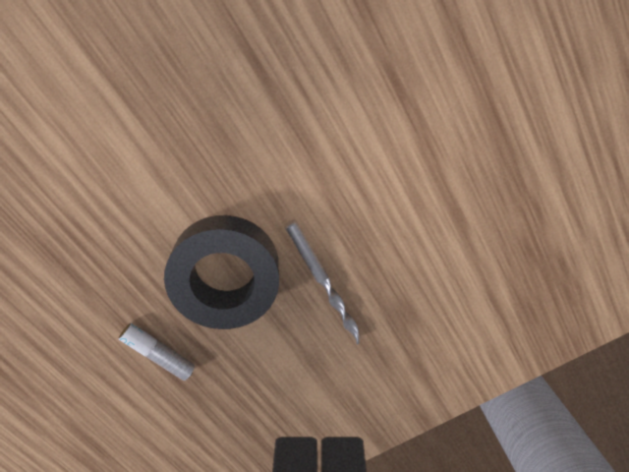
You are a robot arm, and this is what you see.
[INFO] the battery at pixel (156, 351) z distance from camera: 25.9 cm
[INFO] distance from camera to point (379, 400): 29.9 cm
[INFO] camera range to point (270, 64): 21.3 cm
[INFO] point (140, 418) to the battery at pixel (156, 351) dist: 6.0 cm
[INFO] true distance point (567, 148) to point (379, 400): 18.2 cm
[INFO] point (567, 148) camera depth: 24.1 cm
